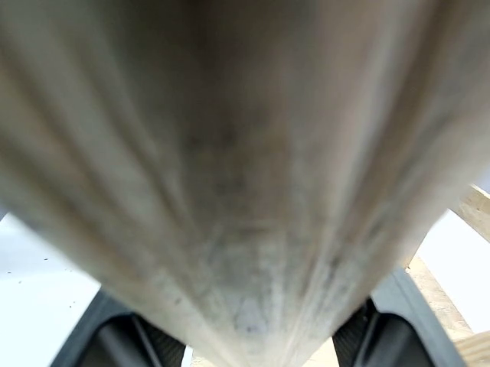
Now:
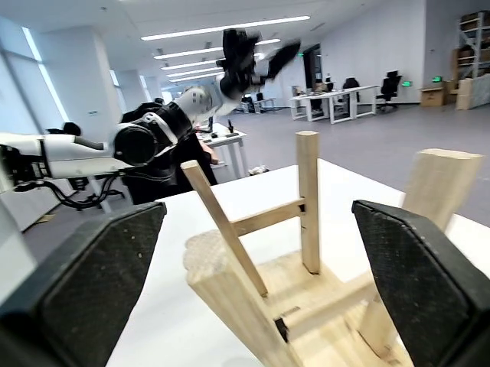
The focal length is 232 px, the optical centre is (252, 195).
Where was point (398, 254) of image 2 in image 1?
on the gripper
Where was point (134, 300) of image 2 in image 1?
on the gripper
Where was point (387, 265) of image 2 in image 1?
on the gripper
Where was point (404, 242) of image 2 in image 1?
on the gripper
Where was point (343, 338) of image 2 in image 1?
out of view
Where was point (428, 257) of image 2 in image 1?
on the gripper
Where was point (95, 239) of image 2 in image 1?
on the gripper
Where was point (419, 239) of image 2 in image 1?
on the gripper
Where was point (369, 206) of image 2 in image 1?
on the gripper
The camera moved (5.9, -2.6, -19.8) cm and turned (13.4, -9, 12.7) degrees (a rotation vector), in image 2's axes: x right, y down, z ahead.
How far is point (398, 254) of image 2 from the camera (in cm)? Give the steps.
In image 1: it moves with the camera, so can't triangulate
Estimated depth ≈ 6.9 cm
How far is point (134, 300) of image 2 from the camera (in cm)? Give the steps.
In image 1: it moves with the camera, so can't triangulate
Estimated depth ≈ 7.7 cm
